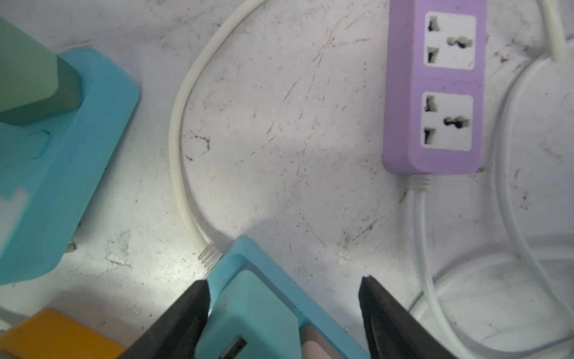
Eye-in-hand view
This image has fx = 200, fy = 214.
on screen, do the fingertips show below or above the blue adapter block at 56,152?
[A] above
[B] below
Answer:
[B] below
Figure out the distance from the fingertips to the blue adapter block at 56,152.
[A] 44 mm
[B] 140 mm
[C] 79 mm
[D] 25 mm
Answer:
[B] 140 mm
